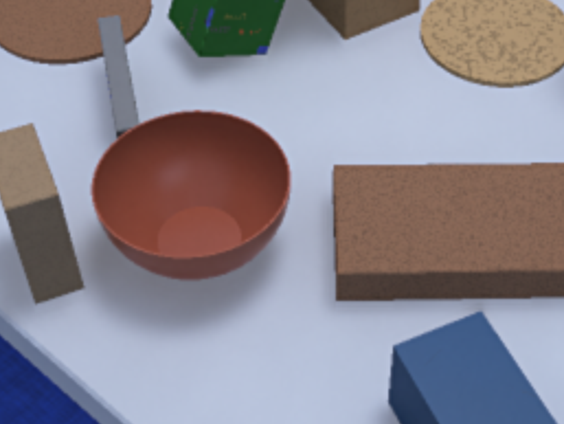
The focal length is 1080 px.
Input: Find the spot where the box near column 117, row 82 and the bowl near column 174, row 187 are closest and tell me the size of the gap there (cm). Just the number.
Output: 0.9
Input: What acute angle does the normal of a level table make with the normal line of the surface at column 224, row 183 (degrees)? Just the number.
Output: 46
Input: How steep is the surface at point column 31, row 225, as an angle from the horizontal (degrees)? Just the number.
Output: 90
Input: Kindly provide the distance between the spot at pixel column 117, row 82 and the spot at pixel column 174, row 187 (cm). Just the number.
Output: 6.8
